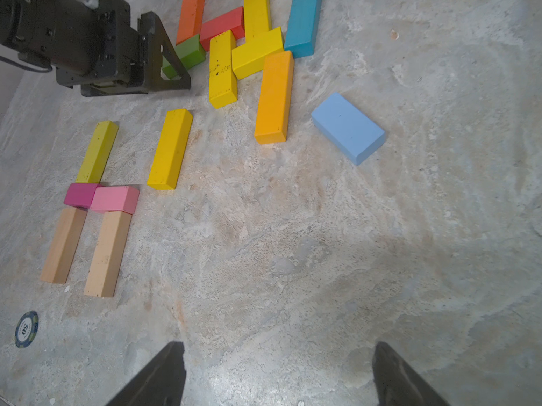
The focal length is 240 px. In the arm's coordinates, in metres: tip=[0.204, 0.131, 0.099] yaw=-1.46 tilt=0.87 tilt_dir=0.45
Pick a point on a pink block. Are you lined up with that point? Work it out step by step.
Pink block: pixel (114, 198)
Where the gripper would land if it went straight down: (321, 331)
Offset right in the picture ~ -0.239 m
Offset up in the picture ~ 0.127 m
Picture right, in the arm's axes = (cos(yaw), sin(yaw)) = (cos(-1.46), sin(-1.46)) = (0.111, -0.994)
Picture up, in the arm's axes = (-sin(yaw), cos(yaw)) = (0.994, 0.111)
Move = offset right * picture right + offset up * picture up = -0.239 * (0.111, -0.994) + 0.127 * (0.994, 0.111) = (0.100, 0.252) m
Target = tip + move = (0.204, 0.131) + (0.100, 0.252) = (0.304, 0.383) m
Length of the move = sqrt(0.100**2 + 0.252**2) = 0.271 m
Lined up (within 0.02 m)? 0.271 >= 0.02, so no
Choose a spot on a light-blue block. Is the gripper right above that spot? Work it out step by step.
Light-blue block: pixel (340, 121)
Where the gripper would land if it went straight down: (321, 331)
Offset right in the picture ~ 0.027 m
Offset up in the picture ~ 0.154 m
Picture right, in the arm's axes = (cos(yaw), sin(yaw)) = (cos(-1.46), sin(-1.46)) = (0.111, -0.994)
Picture up, in the arm's axes = (-sin(yaw), cos(yaw)) = (0.994, 0.111)
Move = offset right * picture right + offset up * picture up = 0.027 * (0.111, -0.994) + 0.154 * (0.994, 0.111) = (0.156, -0.010) m
Target = tip + move = (0.204, 0.131) + (0.156, -0.010) = (0.360, 0.121) m
Length of the move = sqrt(0.156**2 + (-0.010)**2) = 0.156 m
Lined up (within 0.02 m)? 0.156 >= 0.02, so no
